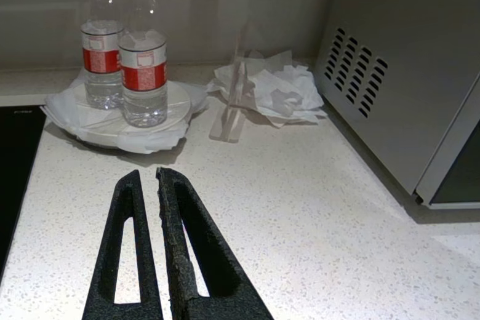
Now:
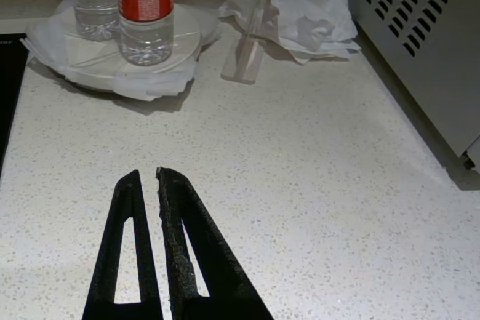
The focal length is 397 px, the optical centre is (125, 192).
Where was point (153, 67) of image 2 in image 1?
[151, 128]
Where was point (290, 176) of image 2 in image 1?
[269, 214]
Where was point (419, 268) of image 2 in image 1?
[384, 285]
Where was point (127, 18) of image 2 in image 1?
[128, 89]
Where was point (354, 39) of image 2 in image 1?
[321, 107]
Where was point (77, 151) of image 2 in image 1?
[86, 195]
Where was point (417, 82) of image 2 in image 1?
[373, 138]
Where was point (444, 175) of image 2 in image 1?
[402, 212]
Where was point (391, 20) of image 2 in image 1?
[347, 91]
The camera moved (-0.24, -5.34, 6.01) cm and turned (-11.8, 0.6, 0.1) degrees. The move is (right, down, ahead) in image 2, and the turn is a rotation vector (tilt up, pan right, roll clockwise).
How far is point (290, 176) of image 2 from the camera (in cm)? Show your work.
Same point in image 1: (269, 214)
Lens distortion: small
Corrected for the turn = (269, 214) rotated by (11.8, -0.6, -0.1) degrees = (266, 132)
Disparity in y = 132 - 176 = -44 px
Pixels from centre = 132 - 192 = -60 px
Depth = (focal length * move down - pixels from centre * move ahead) / disparity = (397 * (-5.34) - (-60) * 6.01) / (-44) = (-2119.98 - (-360.6)) / (-44) = -1759.38 / (-44) = 40.0 cm
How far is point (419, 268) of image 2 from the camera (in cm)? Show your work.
Same point in image 1: (384, 285)
Lens distortion: small
Corrected for the turn = (384, 285) rotated by (11.8, -0.6, -0.1) degrees = (372, 201)
Disparity in y = 201 - 268 = -67 px
Pixels from centre = 201 - 192 = 9 px
Depth = (focal length * move down - pixels from centre * move ahead) / disparity = (397 * (-5.34) - 9 * 6.01) / (-67) = (-2119.98 - 54.09) / (-67) = -2174.07 / (-67) = 32.4 cm
